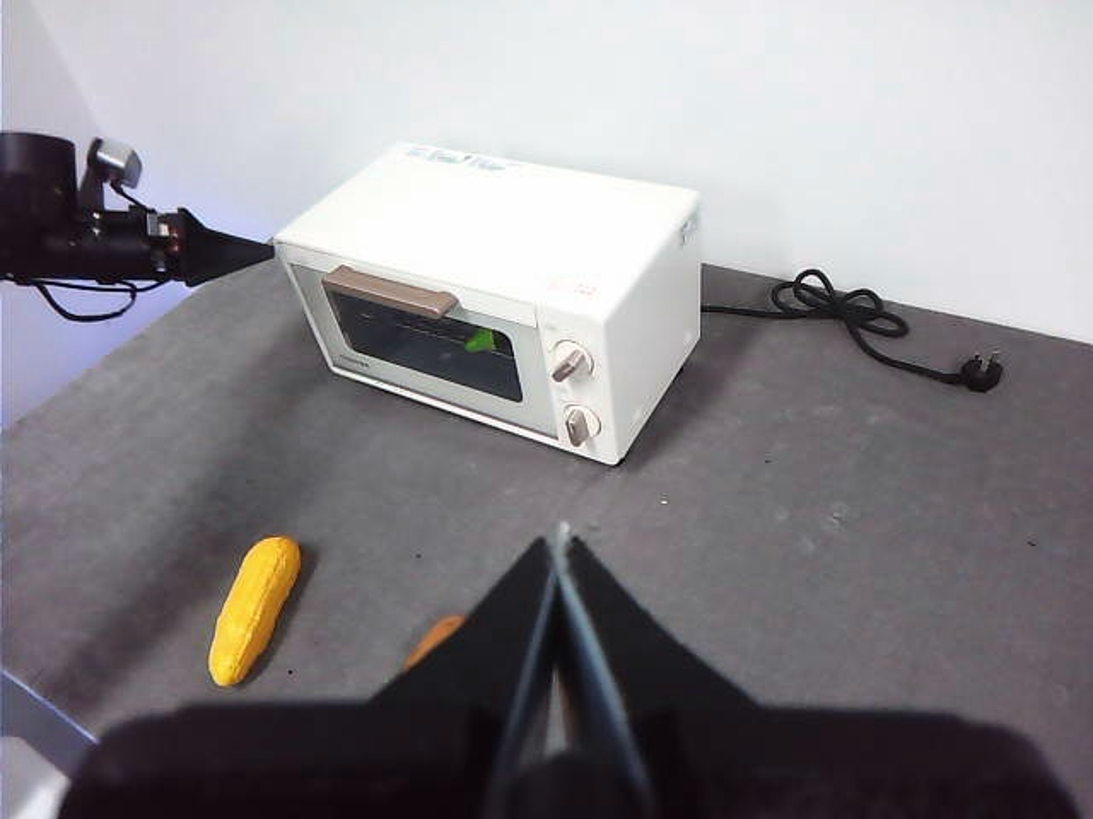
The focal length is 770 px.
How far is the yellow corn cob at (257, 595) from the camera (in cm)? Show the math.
Physical size ≈ 12.9 cm
Edge pixels: (219, 684), (283, 538)
Size in pixels = √((283 − 219)² + (684 − 538)²) = 159 px
Distance = focal length × physical size / size in pixels = 770 × 12.9 / 159 = 62.5 cm
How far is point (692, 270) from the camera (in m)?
0.748
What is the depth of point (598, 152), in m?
0.921
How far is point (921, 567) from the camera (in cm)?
63.7
